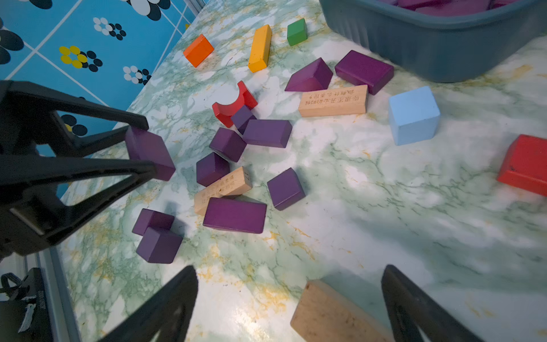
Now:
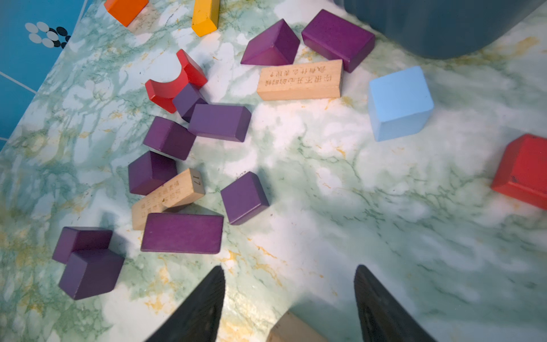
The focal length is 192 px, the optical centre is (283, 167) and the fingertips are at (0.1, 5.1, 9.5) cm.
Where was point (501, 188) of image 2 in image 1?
[505, 178]
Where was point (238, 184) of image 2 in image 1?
[281, 177]
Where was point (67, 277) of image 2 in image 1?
[142, 245]
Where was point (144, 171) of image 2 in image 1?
[208, 166]
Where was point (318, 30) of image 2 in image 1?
[348, 64]
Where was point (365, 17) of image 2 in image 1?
[385, 55]
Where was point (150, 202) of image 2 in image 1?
[209, 192]
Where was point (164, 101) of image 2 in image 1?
[224, 118]
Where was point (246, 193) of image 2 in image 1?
[287, 183]
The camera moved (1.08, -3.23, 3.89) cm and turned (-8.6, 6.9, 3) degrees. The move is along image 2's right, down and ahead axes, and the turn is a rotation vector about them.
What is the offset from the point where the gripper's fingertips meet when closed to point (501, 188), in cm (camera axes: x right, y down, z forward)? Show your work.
Match in image 1: (505, 178)
Lens distortion: small
Without the rotation = (505, 178) rotated by (8.6, -6.9, -3) degrees = (458, 140)
Shift in y = 140 - 188 = -48 px
Pixels from centre = 140 - 167 = -27 px
Depth = (focal length * move down - pixels from centre * move ahead) / shift = (192 * (-3.23) - (-27) * 3.89) / (-48) = (-620.16 - (-105.03)) / (-48) = -515.13 / (-48) = 10.7 cm
Right of the camera = (x - centre x) * depth / focal length = (501 - 283) * 10.7 / 192 = 12.1 cm
Down from the camera = (y - centre y) * depth / focal length = (188 - 167) * 10.7 / 192 = 1.2 cm
Offset = (right, down, depth) - fingertips = (12.1, 1.2, 10.7) - (0.1, 5.1, 9.5) = (12.0, -3.9, 1.2) cm
Between the fingers? no
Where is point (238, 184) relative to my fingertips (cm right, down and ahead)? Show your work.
Match in image 1: (281, 177)
Lens distortion: small
Without the rotation = (281, 177) rotated by (8.6, -6.9, -3) degrees = (257, 149)
Shift in y = 149 - 184 = -35 px
Pixels from centre = 149 - 167 = -18 px
Depth = (focal length * move down - pixels from centre * move ahead) / shift = (192 * (-3.23) - (-18) * 3.89) / (-35) = (-620.16 - (-70.02)) / (-35) = -550.14 / (-35) = 15.7 cm
Right of the camera = (x - centre x) * depth / focal length = (238 - 283) * 15.7 / 192 = -3.7 cm
Down from the camera = (y - centre y) * depth / focal length = (184 - 167) * 15.7 / 192 = 1.4 cm
Offset = (right, down, depth) - fingertips = (-3.7, 1.4, 15.7) - (0.1, 5.1, 9.5) = (-3.8, -3.7, 6.2) cm
Between the fingers? no
